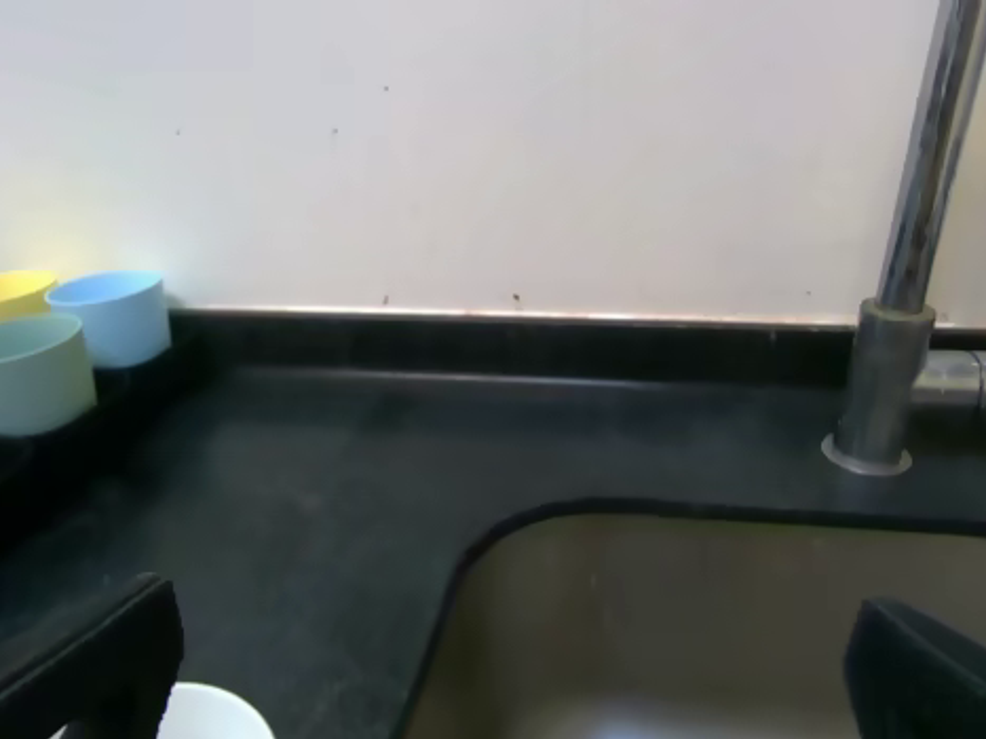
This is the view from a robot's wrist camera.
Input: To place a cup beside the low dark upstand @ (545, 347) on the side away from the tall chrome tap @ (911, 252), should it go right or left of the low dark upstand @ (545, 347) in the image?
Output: left
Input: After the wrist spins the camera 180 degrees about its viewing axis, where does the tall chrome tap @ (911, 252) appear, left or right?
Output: left
